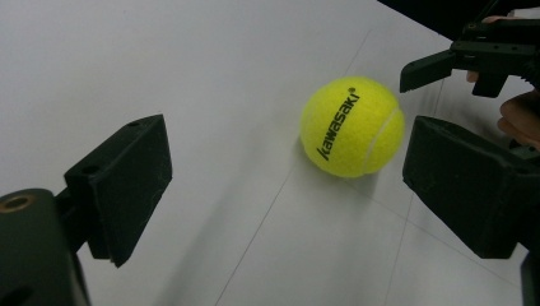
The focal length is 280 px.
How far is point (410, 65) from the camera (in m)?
0.217
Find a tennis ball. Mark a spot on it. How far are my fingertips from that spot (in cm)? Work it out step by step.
Where the fingertips would meet: pixel (282, 141), depth ≈ 10.8 cm
Tennis ball: pixel (352, 121), depth ≈ 15.8 cm
Forward = object depth - fingertip depth = 15.8 - 10.8 = 5.0 cm
Right of the fingertips ≈ 4.2 cm
Down from the fingertips ≈ -1.3 cm
Distance = √(forward² + right² + down²) = √(5.0² + 4.2² + (-1.3)²) = 6.7 cm
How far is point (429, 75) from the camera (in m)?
0.219
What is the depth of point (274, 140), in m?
0.209
